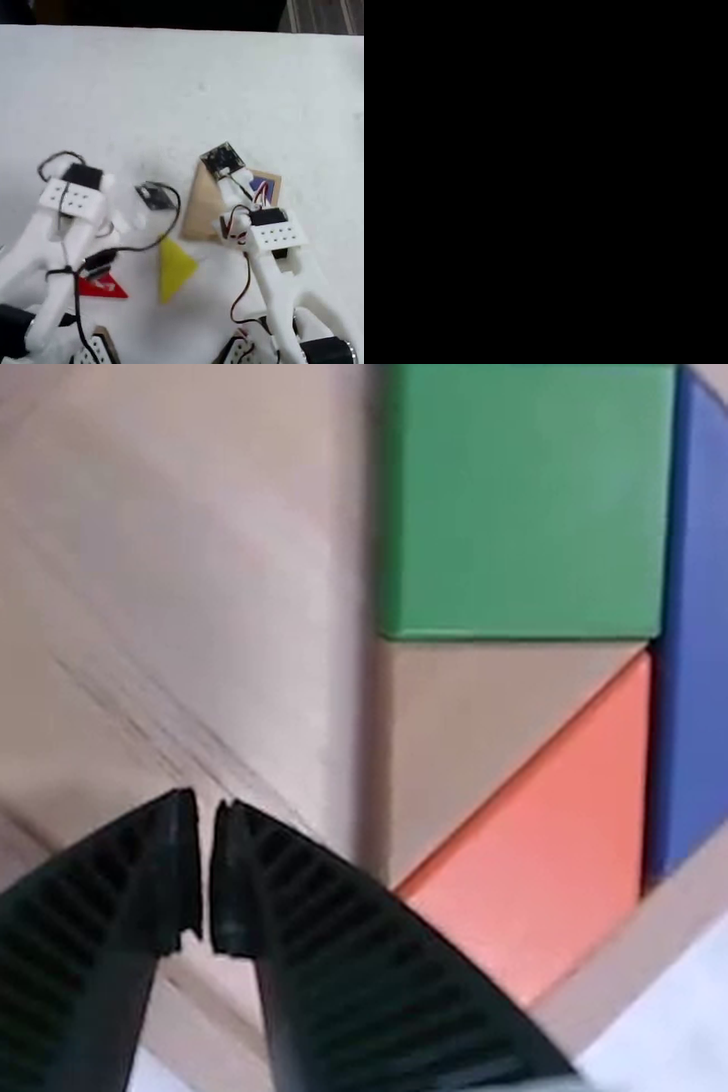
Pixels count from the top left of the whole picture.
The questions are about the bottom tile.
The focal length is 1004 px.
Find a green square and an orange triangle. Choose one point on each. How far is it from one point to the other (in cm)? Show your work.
Green square: at (526, 487), depth ≈ 12.5 cm
Orange triangle: at (526, 858), depth ≈ 13.2 cm
Difference across the image ≈ 4.7 cm
Depth difference = 13.2 - 12.5 = 0.7 cm
Distance = √(difference across the image² + depth difference²) = √(4.7² + 0.7²) = 4.8 cm
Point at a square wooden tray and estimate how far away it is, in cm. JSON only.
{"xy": [117, 546], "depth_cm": 13.0}
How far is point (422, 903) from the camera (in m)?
0.13
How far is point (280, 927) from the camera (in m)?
0.10
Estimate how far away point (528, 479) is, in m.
0.12
